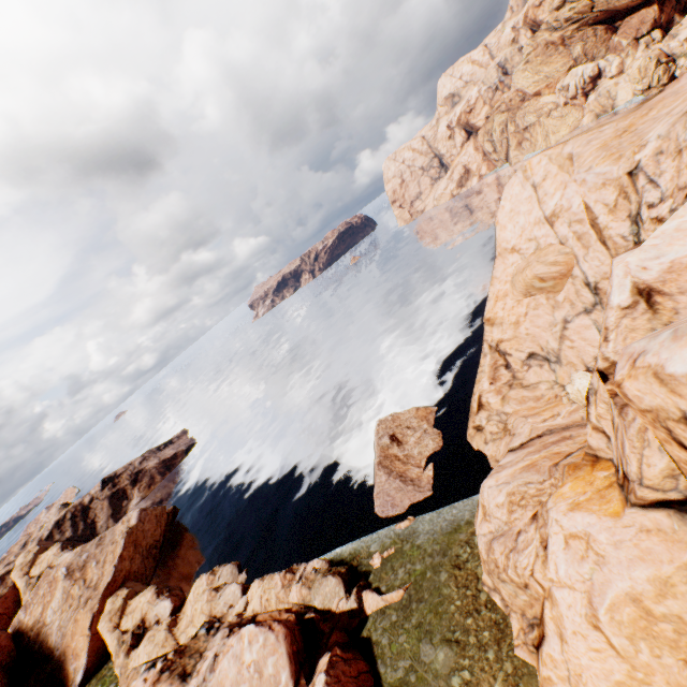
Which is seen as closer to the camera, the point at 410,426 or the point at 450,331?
the point at 410,426

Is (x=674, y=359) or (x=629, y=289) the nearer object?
(x=674, y=359)

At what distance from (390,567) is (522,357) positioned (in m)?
21.6

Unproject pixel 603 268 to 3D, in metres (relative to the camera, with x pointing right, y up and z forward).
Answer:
(16.07, 4.61, 21.20)

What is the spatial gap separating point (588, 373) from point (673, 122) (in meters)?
14.6

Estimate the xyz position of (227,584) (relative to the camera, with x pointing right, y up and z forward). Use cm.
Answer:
(-1262, -2611, 3722)

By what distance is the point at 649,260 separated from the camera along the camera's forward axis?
1194 cm

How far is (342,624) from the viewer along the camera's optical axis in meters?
25.0

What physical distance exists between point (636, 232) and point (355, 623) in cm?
3015

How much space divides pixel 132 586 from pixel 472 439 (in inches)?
1978

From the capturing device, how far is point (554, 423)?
80.7ft

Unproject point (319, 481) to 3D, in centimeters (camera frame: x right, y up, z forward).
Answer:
(-319, -1822, 4538)

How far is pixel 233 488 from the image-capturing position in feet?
194

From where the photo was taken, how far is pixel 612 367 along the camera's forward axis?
12.6 metres

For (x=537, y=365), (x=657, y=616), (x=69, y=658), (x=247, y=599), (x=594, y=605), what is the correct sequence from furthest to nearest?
(x=69, y=658)
(x=247, y=599)
(x=537, y=365)
(x=594, y=605)
(x=657, y=616)

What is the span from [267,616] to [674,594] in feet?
86.9

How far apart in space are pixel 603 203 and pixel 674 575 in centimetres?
1742

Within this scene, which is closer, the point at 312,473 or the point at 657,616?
the point at 657,616

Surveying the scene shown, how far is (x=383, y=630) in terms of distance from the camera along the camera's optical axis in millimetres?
22797

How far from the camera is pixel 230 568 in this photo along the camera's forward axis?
1613 inches

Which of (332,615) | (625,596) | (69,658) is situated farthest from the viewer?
(69,658)

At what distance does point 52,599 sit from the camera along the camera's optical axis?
55.2m

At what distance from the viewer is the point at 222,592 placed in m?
36.1
